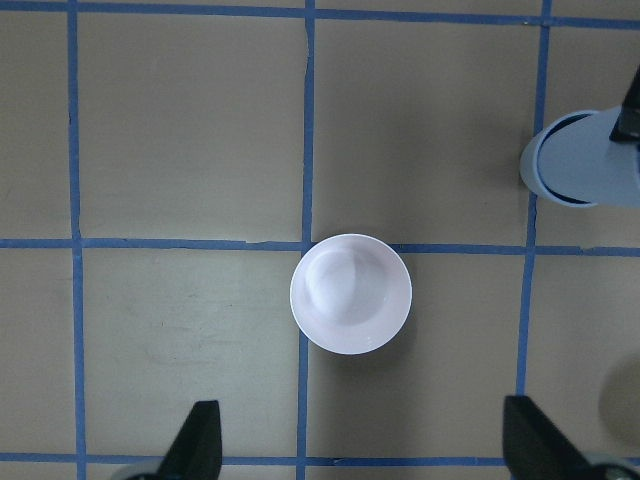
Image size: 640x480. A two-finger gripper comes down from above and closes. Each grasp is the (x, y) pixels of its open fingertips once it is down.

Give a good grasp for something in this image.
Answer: [[361, 298], [426, 303]]

